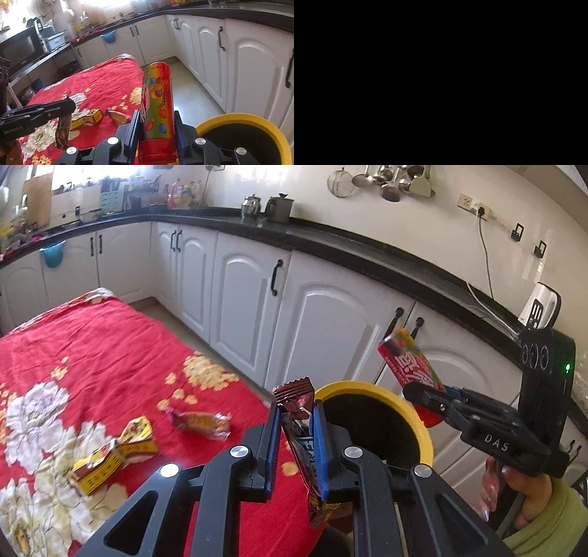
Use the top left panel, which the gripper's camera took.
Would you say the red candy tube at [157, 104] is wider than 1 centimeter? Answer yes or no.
yes
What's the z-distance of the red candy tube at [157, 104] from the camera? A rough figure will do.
Looks like 11 centimeters.
